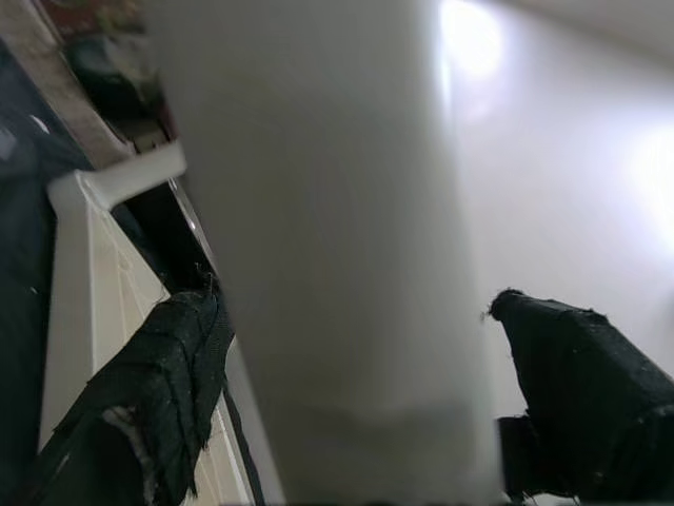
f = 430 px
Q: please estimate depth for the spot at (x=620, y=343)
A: 6.8 cm
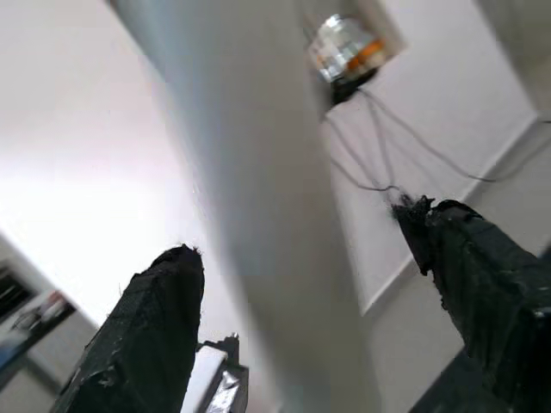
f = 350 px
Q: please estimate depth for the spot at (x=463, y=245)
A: 7.8 cm
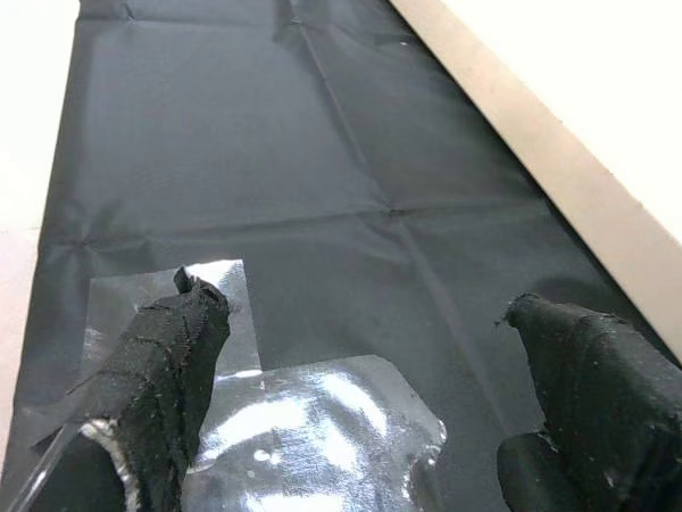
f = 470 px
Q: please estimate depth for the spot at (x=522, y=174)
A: 30.1 cm
